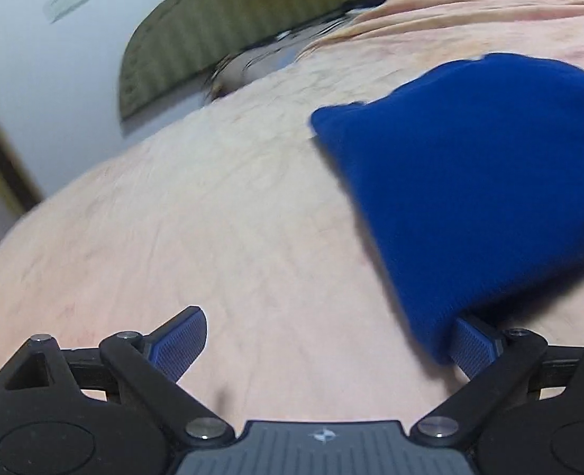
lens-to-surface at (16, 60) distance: 1076 millimetres
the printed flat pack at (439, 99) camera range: not in frame
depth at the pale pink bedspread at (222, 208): 345 millimetres
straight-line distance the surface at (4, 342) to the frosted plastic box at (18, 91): can't see any frosted plastic box
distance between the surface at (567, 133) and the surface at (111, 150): 1482 millimetres
